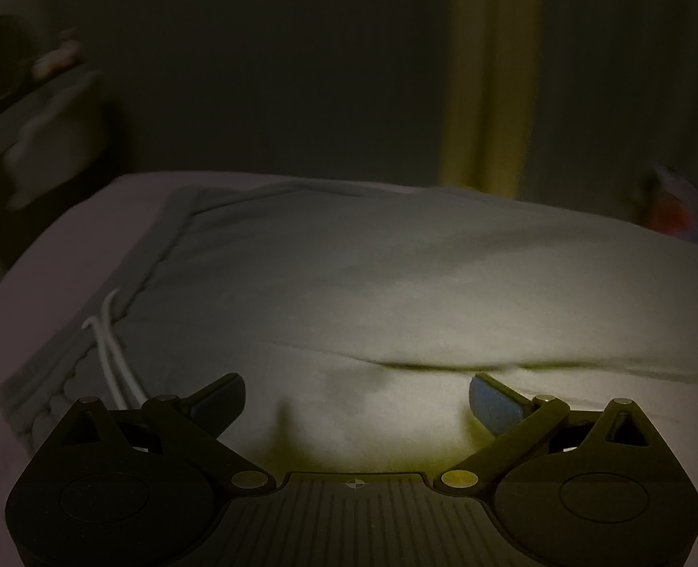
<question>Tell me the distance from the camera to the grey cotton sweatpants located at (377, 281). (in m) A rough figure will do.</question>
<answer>approximately 0.24 metres</answer>
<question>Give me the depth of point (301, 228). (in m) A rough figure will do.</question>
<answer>approximately 0.30 metres</answer>
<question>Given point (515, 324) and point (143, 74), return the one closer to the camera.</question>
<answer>point (515, 324)</answer>
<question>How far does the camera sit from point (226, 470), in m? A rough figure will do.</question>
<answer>approximately 0.06 metres</answer>
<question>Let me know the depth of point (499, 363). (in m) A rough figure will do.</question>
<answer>approximately 0.19 metres</answer>
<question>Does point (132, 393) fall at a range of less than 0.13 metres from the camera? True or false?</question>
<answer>false</answer>
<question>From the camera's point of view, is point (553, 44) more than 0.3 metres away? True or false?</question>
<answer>true</answer>
